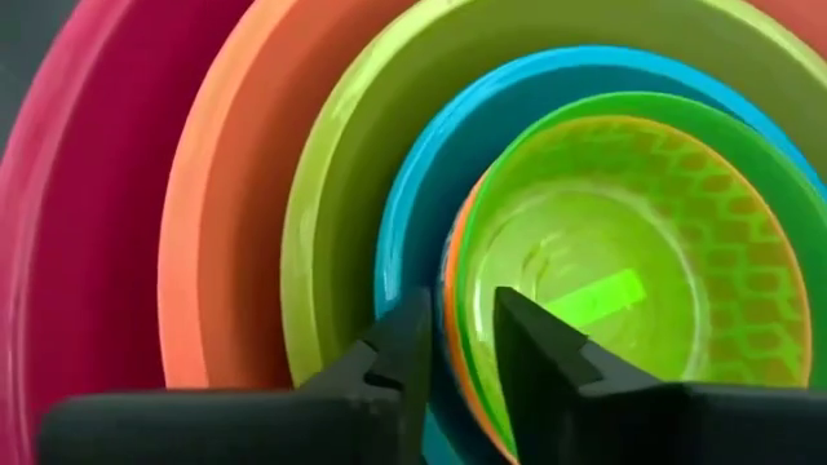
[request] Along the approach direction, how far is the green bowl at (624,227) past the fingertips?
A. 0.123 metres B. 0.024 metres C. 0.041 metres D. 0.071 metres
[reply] C. 0.041 metres
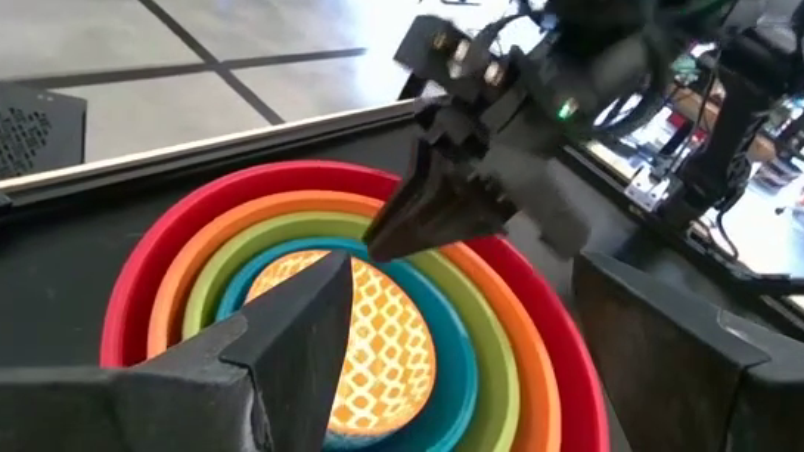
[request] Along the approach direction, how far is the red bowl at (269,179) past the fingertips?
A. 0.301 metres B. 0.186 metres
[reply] B. 0.186 metres
